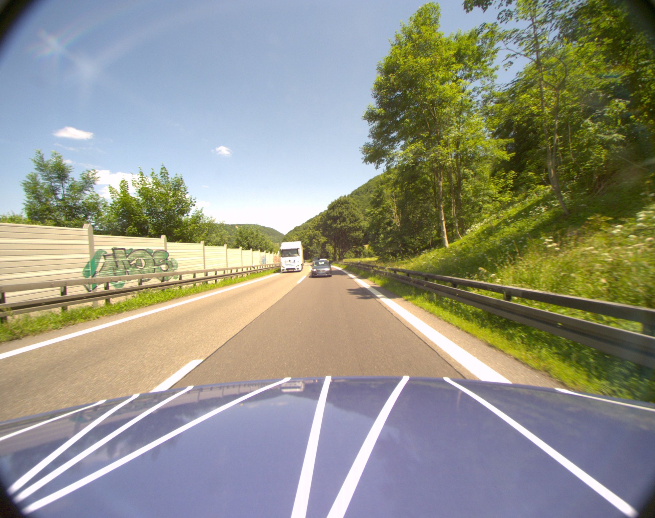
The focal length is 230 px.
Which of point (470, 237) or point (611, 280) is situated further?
point (470, 237)

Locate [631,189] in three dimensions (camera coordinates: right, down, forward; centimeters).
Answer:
(993, -237, 754)

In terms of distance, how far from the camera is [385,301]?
8.58 meters

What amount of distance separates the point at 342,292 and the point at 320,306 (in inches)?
114

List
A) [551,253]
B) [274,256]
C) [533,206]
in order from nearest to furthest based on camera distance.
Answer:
1. [551,253]
2. [533,206]
3. [274,256]

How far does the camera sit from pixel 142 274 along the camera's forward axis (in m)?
11.1

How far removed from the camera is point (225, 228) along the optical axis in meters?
27.0

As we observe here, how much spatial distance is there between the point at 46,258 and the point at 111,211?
31.9 ft

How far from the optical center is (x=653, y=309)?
3.15m

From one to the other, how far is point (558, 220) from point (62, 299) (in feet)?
59.9

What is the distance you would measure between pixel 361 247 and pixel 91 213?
43.1m

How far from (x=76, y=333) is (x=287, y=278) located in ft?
51.4

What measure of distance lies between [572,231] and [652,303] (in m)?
5.16

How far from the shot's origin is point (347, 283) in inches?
559

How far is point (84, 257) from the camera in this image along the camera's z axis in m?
8.47

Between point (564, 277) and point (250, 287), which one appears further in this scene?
point (250, 287)

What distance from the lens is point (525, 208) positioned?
51.9 feet

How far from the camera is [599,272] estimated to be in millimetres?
3794

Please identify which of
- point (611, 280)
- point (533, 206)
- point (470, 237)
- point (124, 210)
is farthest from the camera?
point (470, 237)

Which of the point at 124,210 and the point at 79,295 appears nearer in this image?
the point at 79,295

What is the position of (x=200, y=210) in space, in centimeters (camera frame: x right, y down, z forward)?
(-963, -384, 1719)

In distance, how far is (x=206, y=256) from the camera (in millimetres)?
17041

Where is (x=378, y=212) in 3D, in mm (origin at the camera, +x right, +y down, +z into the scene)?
(8108, -7899, 37403)
